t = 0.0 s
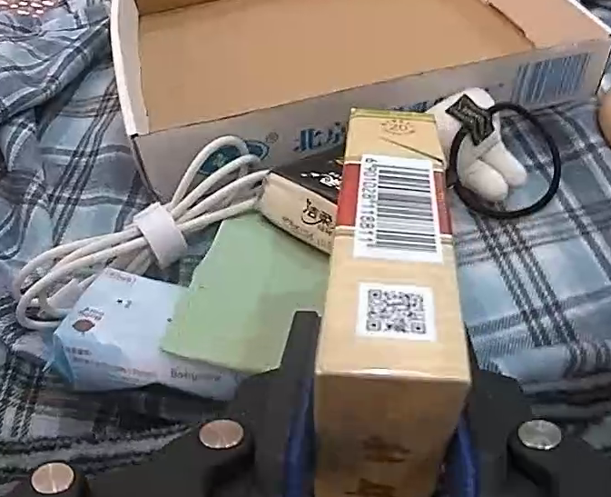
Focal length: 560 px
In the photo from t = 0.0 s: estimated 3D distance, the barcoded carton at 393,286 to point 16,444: 0.124 metres
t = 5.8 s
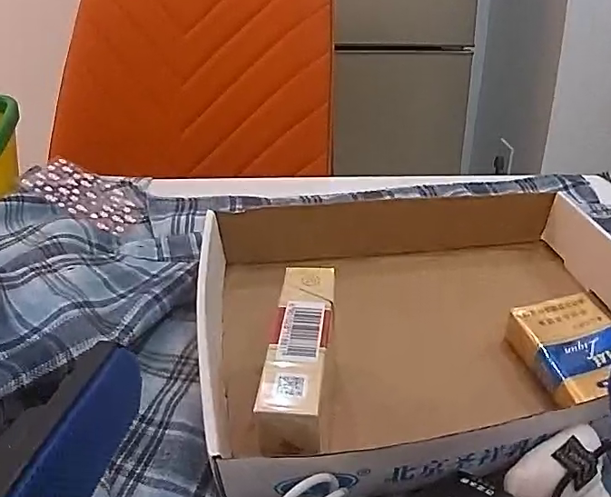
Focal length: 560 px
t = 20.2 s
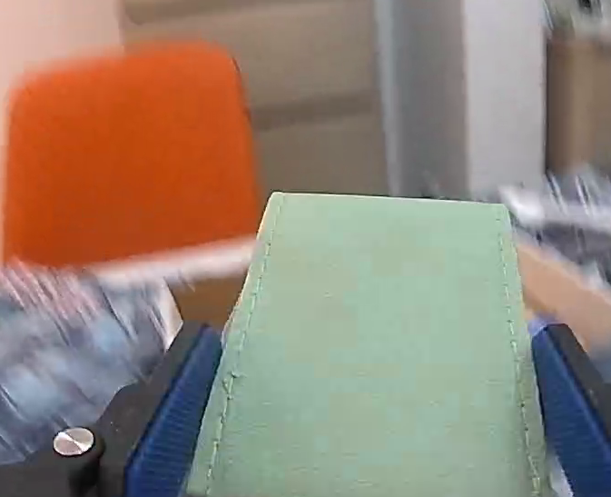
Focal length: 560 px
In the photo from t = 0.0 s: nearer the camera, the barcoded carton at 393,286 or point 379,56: the barcoded carton at 393,286
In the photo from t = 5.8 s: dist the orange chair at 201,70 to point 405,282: 0.398 metres
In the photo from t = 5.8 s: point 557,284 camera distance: 0.334 metres
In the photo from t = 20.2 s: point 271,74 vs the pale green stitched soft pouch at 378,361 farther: point 271,74
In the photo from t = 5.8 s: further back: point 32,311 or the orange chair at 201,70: the orange chair at 201,70
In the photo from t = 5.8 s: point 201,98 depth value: 0.623 metres
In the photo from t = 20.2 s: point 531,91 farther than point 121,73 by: 0.650 metres
